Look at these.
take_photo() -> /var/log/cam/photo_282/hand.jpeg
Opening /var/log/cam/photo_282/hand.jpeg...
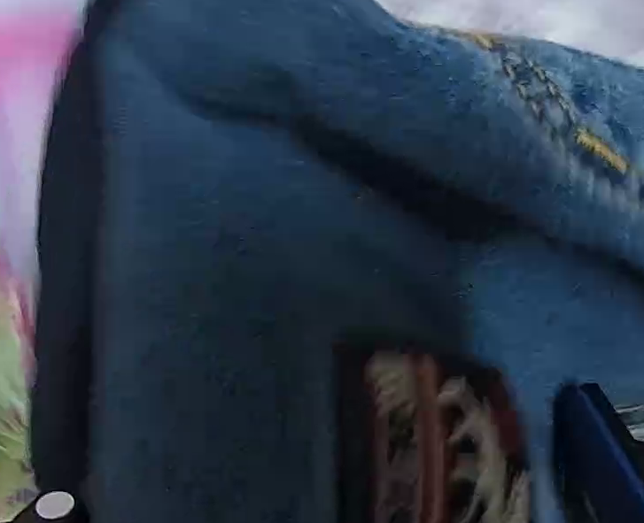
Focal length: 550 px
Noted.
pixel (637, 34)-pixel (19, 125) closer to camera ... Pixel (19, 125)
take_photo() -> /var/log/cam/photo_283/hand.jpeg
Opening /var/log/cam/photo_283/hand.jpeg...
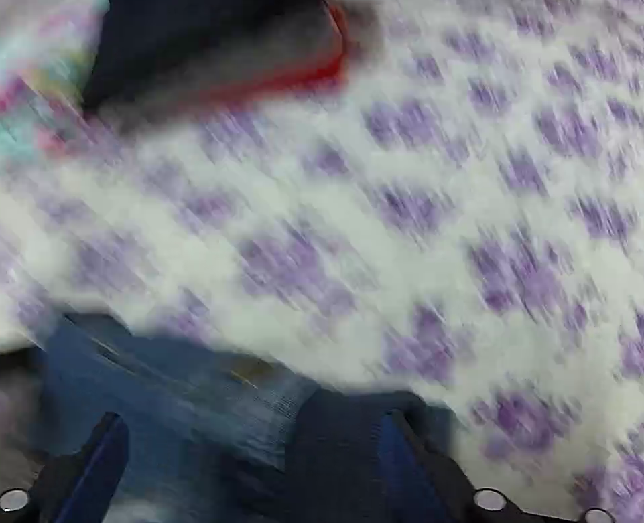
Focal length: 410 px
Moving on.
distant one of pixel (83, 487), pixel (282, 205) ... Pixel (282, 205)
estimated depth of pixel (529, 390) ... 20.8 cm
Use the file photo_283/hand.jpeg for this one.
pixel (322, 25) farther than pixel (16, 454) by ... 11.4 cm
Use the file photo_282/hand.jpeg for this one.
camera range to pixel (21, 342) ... 13.8 cm
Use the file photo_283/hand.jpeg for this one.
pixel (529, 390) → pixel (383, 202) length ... 15.9 cm
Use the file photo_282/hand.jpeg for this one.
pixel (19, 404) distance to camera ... 13.5 cm
